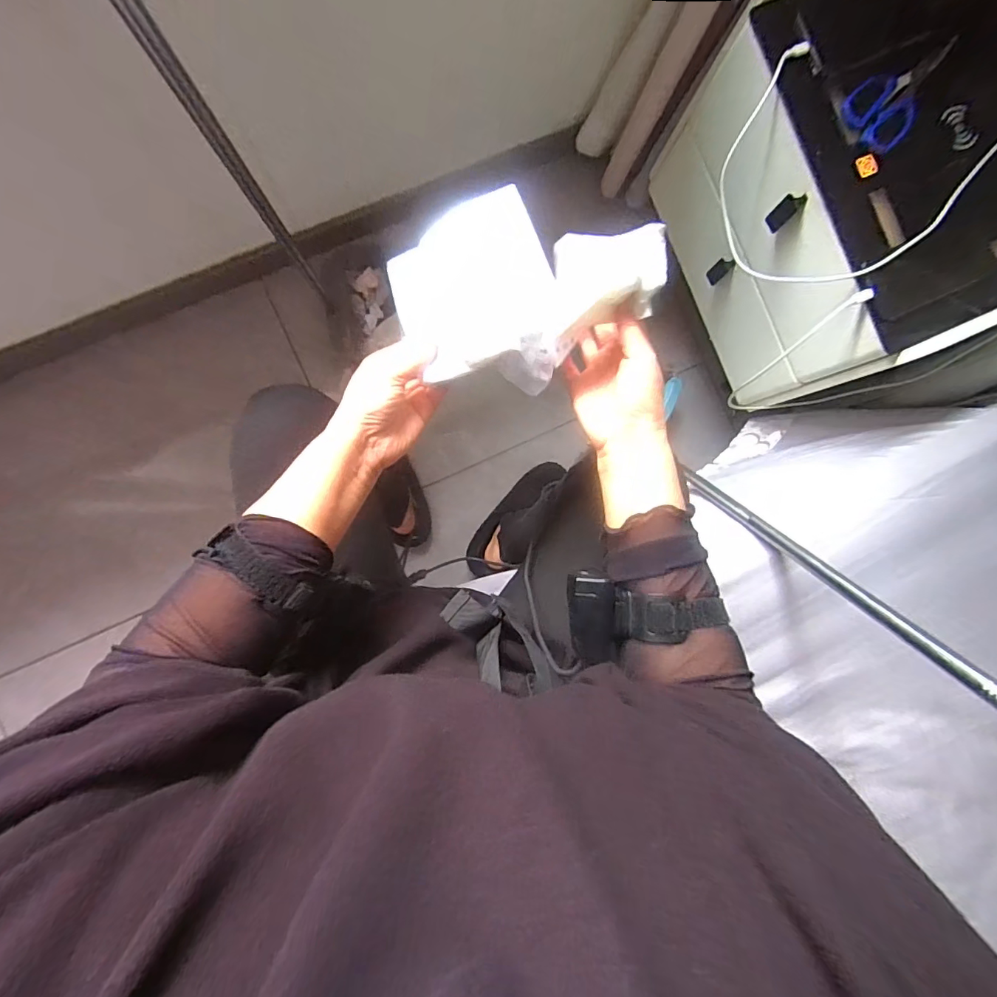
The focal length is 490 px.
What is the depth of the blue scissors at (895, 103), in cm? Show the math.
Edges: (847, 133), (957, 37)
Actual size across the view ≈ 16.2 cm
Size in pixels = √((957 − 847)² + (133 − 37)²) = 146 px
Distance = focal length × actual size ÷ size in pixels = 490 × 16.2 ÷ 146 = 54.4 cm
